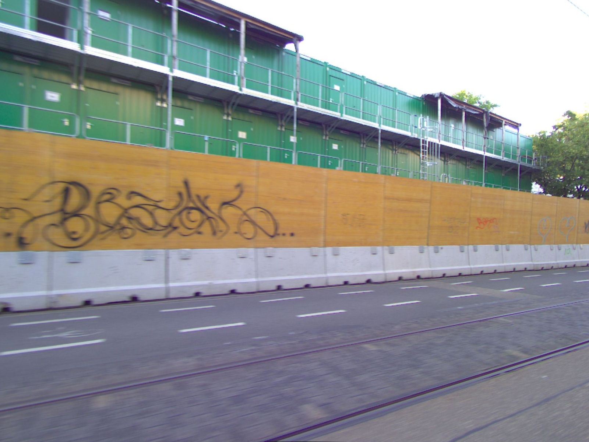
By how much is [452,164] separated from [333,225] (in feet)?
54.3

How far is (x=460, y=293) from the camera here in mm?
8391

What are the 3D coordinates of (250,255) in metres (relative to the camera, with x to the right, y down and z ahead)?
(-1.04, 0.77, 8.59)

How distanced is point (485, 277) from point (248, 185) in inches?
315

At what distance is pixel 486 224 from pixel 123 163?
12084 mm

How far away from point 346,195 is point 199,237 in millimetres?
4137

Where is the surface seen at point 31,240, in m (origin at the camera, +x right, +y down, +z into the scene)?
(-4.66, 0.33, 6.54)

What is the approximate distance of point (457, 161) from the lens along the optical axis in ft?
76.9

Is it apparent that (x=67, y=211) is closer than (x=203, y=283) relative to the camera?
Yes

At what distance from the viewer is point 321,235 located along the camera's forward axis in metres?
9.65

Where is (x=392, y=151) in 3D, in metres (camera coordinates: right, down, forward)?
(5.39, -3.64, 19.73)

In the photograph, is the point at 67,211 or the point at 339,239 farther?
the point at 339,239

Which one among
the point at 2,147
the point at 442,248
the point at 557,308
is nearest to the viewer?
the point at 2,147

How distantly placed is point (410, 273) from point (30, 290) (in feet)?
30.9

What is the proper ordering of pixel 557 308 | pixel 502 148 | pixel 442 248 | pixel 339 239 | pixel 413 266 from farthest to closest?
pixel 502 148 → pixel 442 248 → pixel 413 266 → pixel 339 239 → pixel 557 308

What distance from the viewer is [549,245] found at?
50.8 ft

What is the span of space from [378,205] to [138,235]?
646cm

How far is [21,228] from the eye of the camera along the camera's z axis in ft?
21.2

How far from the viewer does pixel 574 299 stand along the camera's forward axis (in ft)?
25.0

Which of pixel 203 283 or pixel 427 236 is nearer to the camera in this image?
pixel 203 283

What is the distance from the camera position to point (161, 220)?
764 centimetres

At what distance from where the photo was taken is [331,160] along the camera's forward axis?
17.2m

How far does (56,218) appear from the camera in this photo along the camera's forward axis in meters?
6.71
